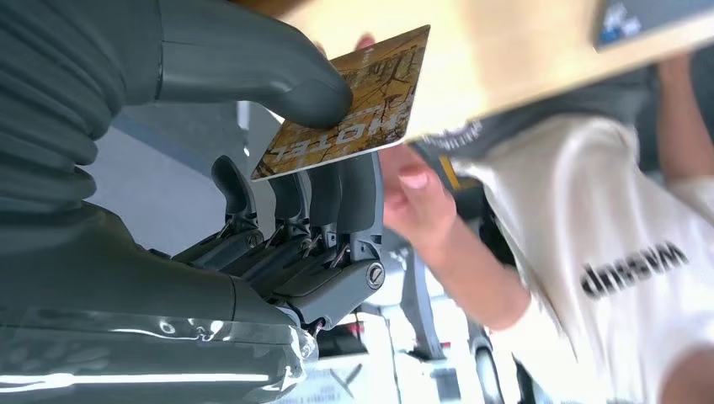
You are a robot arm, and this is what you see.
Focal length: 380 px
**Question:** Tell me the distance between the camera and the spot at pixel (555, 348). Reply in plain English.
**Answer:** About 19.9 inches.

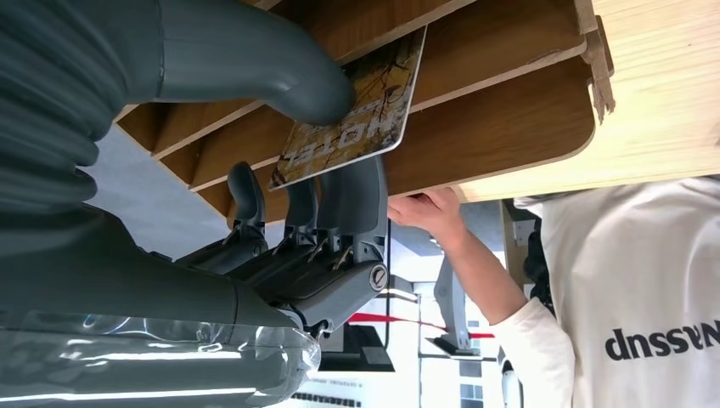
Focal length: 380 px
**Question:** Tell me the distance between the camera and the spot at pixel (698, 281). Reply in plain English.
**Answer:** About 17.5 inches.

